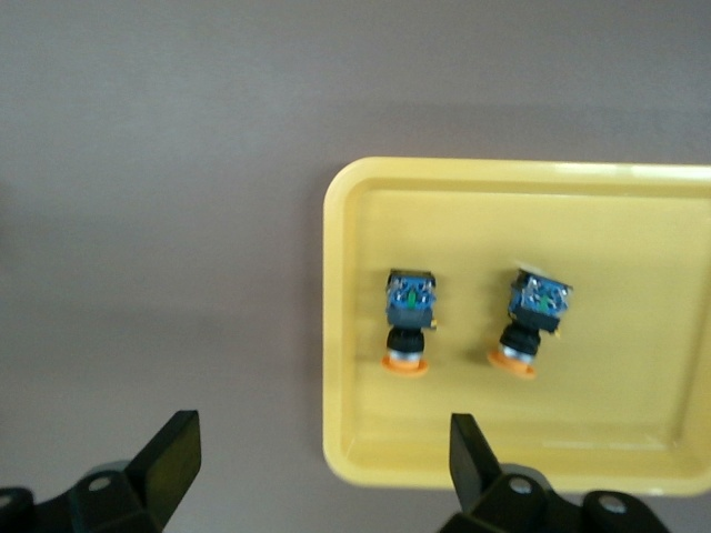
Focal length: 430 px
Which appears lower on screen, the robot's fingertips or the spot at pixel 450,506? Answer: The spot at pixel 450,506
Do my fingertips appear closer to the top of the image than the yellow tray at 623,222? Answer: No
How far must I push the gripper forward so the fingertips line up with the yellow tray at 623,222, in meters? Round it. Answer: Approximately 0.18 m
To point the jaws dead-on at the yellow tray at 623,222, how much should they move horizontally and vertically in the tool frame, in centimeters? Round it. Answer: Right by 22 cm, up by 8 cm
